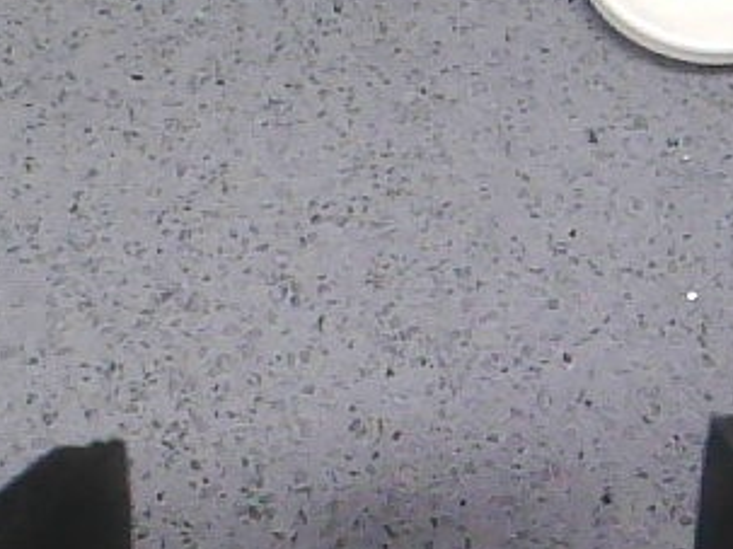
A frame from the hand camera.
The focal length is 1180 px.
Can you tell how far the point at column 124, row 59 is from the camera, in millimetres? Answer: 299mm.
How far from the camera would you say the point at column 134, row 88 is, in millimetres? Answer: 295mm.
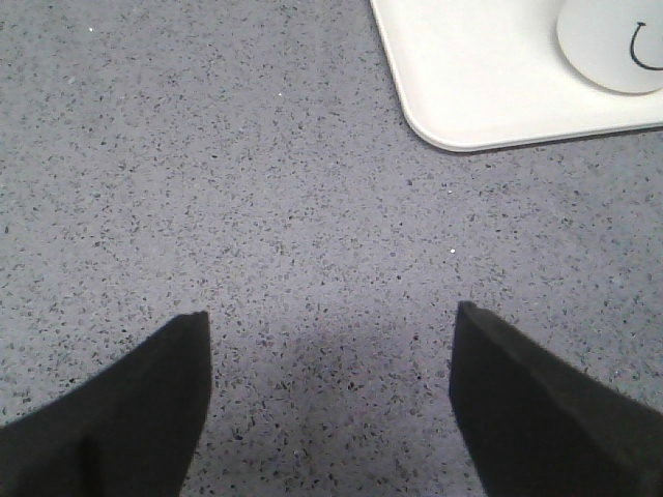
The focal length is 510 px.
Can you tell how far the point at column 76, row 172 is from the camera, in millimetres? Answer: 285mm.
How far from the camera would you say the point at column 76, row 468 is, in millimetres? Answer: 67mm.
